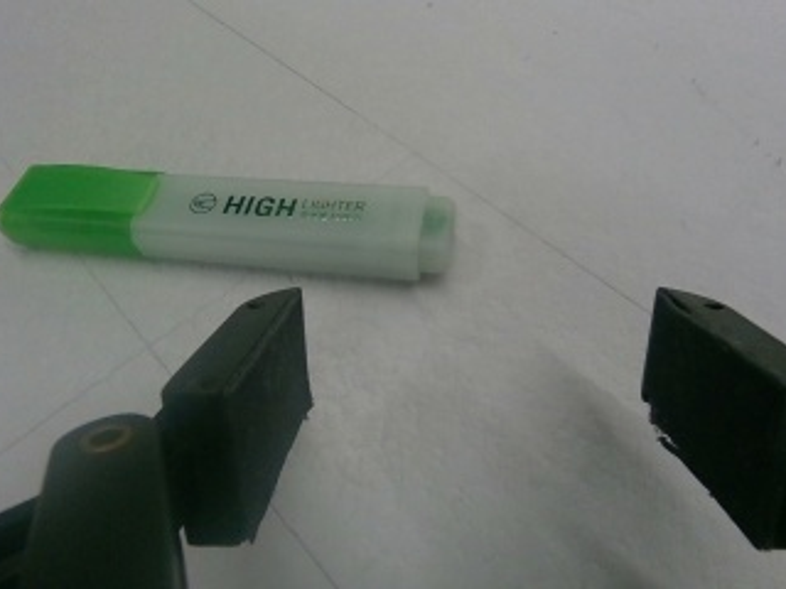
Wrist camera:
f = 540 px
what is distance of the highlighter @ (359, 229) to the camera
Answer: ~13.3 centimeters
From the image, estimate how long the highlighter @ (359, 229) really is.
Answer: ~12.1 centimeters
